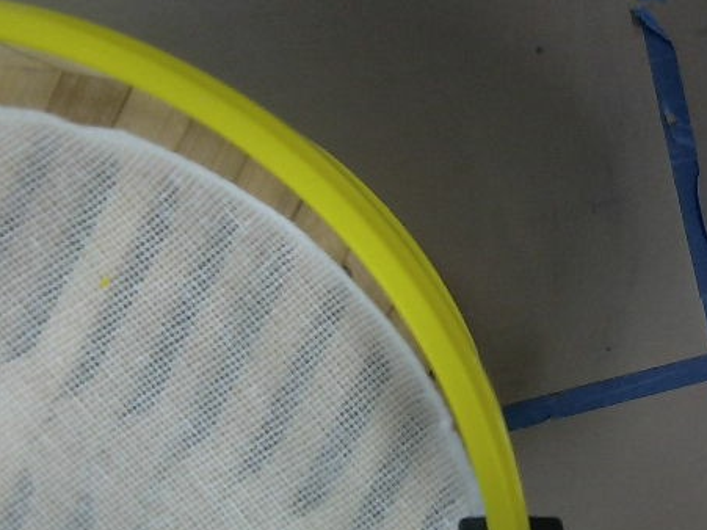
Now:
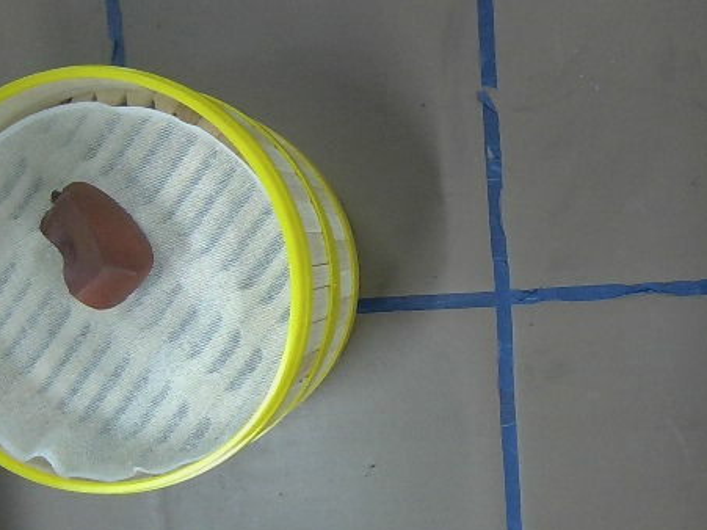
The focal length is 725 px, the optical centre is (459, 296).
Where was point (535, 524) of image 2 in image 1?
out of view
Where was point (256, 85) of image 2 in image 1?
[224, 62]
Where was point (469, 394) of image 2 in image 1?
out of view
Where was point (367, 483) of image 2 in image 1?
out of view
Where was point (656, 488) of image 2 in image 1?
out of view
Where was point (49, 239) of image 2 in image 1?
out of view
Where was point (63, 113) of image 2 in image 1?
out of view
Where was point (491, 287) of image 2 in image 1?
out of view
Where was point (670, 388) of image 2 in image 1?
out of view
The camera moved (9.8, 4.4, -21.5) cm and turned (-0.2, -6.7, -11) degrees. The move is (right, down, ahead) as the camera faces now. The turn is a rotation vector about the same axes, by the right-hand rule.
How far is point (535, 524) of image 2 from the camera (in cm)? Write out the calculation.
Same point in image 1: out of view, so can't triangulate
Depth ≈ 48.7 cm
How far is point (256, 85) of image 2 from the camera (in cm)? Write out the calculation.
Same point in image 1: (224, 62)
Lens distortion: small
Corrected for the turn = (224, 62) rotated by (0.2, 6.7, 11) degrees = (361, 34)
Shift in x = 361 - 256 = 105 px
Pixels from centre = 361 - 459 = -98 px
Depth = (focal length · move right - pixels from centre · move ahead) / shift = (725 · 9.8 - (-98) · (-21.5)) / 105 = (7105 - 2107) / 105 = 4998 / 105 = 47.6 cm
